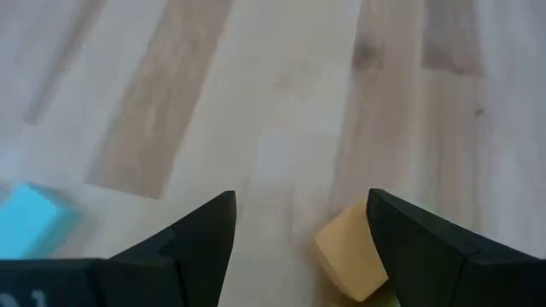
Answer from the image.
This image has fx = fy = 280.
Prompt: Please identify which of the surface at [344, 38] and the surface at [450, 285] is nearest the camera.
a. the surface at [450, 285] b. the surface at [344, 38]
Response: a

Prompt: How much distance separates the camera from the surface at [220, 30]?
a. 16.9 inches b. 11.1 inches c. 7.3 inches
Response: c

Prompt: Depth estimate for the surface at [188, 40], please.
a. 4.4 inches b. 7.2 inches
Response: b

